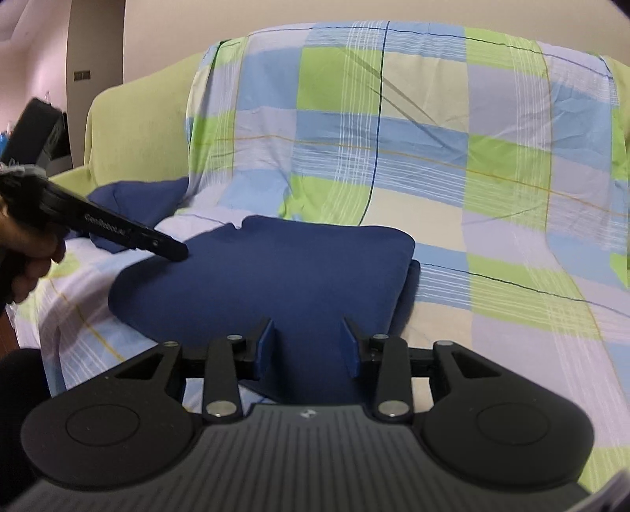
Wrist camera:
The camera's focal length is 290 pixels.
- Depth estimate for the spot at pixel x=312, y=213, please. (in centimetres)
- Approximately 53.8cm.
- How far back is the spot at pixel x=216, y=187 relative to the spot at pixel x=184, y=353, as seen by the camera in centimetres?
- Estimated 55.0cm.
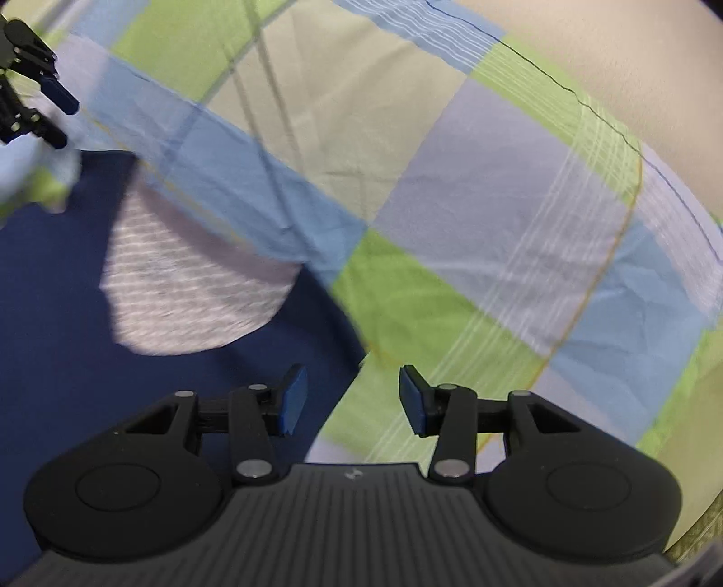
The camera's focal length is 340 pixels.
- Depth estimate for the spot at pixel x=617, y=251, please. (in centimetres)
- Approximately 19.5cm.
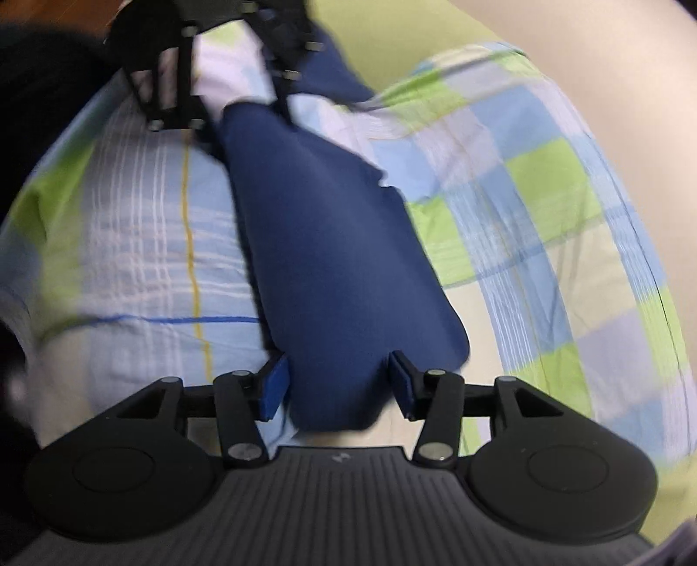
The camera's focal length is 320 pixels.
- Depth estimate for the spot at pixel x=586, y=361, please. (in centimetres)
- Approximately 44.1cm.
